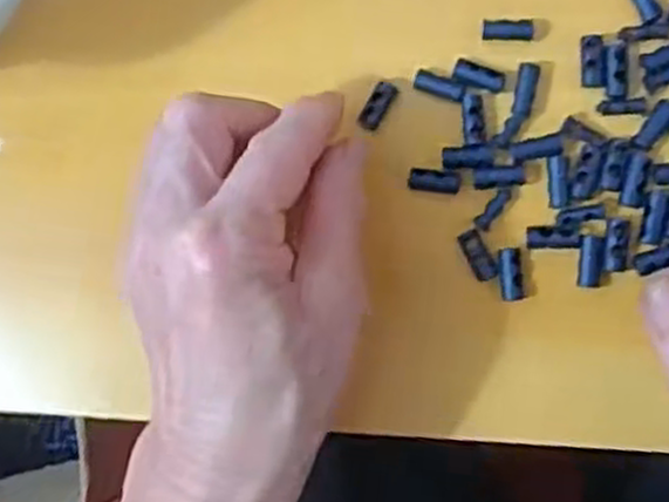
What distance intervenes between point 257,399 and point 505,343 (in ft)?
0.33

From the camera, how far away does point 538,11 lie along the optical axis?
0.31 metres

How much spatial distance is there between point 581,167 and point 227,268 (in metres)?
0.13

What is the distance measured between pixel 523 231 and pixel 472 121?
0.140ft

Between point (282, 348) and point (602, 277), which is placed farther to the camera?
point (602, 277)

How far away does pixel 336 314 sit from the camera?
0.880 feet

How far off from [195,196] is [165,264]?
0.02 m

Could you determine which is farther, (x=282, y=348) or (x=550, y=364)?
(x=550, y=364)

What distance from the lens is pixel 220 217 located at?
24.8 centimetres

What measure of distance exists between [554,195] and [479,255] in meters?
0.03

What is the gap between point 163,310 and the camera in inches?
10.15

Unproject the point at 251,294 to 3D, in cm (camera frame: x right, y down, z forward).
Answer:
(-2.3, 1.2, 24.9)

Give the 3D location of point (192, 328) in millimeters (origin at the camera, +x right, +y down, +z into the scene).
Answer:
(-40, 21, 255)

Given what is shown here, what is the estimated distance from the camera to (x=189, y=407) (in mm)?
267

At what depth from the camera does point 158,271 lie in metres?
0.25

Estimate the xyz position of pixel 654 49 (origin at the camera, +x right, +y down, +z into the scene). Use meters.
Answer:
(0.111, -0.070, 0.300)

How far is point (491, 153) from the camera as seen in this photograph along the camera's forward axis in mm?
310

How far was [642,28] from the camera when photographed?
0.30 meters

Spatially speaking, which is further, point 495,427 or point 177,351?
point 495,427

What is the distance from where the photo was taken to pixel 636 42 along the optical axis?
0.991 ft
